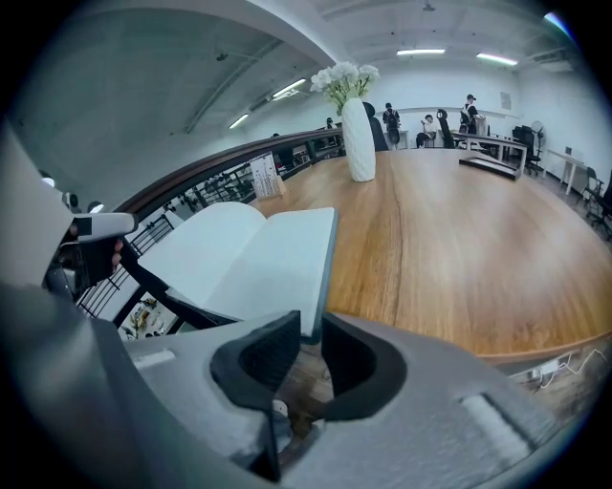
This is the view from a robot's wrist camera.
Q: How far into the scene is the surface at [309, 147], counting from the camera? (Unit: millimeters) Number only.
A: 1059
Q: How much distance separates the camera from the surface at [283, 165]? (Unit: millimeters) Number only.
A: 3084
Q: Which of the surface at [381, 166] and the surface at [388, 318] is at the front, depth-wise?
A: surface at [388, 318]
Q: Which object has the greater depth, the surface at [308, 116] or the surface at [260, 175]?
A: surface at [308, 116]
